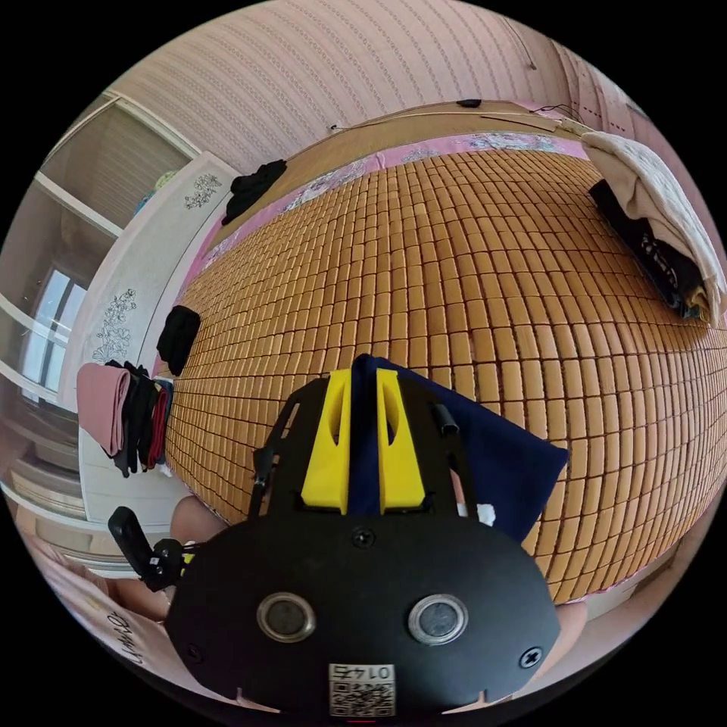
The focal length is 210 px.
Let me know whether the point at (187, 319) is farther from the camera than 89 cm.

no

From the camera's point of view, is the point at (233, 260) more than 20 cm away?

yes

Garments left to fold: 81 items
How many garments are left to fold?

There are 81 items left to fold.

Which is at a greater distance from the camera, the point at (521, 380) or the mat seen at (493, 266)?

the mat seen at (493, 266)

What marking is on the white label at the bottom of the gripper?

The label has a QR code with some characters printed beside it.

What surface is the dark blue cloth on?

A tan mat of small tiles

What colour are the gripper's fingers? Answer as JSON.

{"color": "yellow"}

